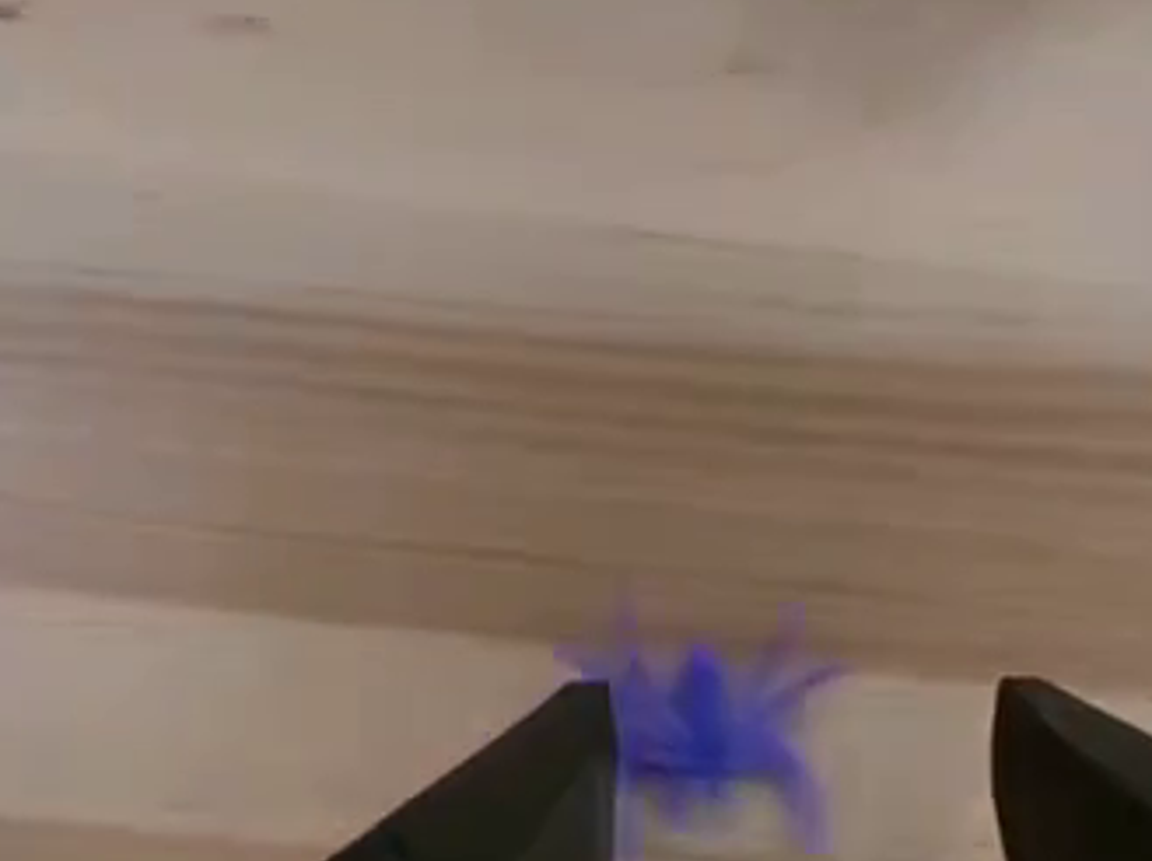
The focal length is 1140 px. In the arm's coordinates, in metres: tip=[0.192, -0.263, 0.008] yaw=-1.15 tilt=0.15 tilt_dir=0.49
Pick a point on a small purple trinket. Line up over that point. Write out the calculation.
Small purple trinket: at (702, 715)
Going straight down, the gripper lands at: (813, 668)
Gap right in the image: about -0.012 m
Gap up in the image: about -0.005 m
Image right, in the arm's axes = (cos(yaw), sin(yaw)) = (cos(-1.15), sin(-1.15)) = (0.408, -0.913)
Image up, in the arm's axes = (-sin(yaw), cos(yaw)) = (0.913, 0.408)
Move = gap right * image right + gap up * image up = -0.012 * (0.408, -0.913) + (-0.005) * (0.913, 0.408) = (-0.009, 0.009) m
New position = tip + move = (0.192, -0.263) + (-0.009, 0.009) = (0.183, -0.254) m
Distance to move = sqrt((-0.009)^2 + 0.009^2) = 0.013 m
Lined up to begin with (within 0.02 m)? 0.013 < 0.02, so yes
